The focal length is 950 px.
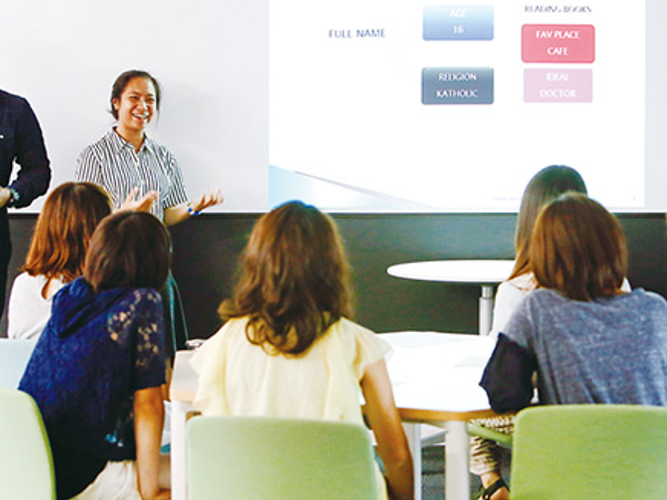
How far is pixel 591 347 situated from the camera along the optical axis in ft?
6.61

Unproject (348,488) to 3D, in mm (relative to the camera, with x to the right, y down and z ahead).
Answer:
(28, 460, 1837)

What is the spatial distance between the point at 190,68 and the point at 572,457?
319 cm

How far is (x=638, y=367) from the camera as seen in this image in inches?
79.7

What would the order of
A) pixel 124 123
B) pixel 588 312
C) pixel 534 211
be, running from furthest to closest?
pixel 124 123
pixel 534 211
pixel 588 312

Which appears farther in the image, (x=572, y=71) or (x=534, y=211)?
(x=572, y=71)

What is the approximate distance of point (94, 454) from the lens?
7.47 feet

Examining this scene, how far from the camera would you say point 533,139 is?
4.58 m

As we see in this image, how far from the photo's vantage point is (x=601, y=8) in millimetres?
4547

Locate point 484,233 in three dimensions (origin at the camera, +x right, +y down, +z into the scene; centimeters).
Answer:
(73, -8, 462)

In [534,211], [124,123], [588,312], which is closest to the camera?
[588,312]

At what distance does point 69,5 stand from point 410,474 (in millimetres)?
3260

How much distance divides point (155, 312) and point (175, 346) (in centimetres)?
69

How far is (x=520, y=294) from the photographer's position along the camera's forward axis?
8.55 ft

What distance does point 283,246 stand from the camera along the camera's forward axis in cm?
203

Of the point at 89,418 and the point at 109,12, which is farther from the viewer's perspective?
the point at 109,12

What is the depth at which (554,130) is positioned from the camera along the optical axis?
4.57 m

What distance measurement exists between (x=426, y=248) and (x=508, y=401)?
2617 mm

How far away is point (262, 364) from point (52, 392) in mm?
575

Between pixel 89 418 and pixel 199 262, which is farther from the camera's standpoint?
pixel 199 262

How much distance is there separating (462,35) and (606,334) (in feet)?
9.23

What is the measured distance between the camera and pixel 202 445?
190 cm

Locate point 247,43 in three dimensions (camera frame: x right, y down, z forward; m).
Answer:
(-0.41, -0.98, 4.56)
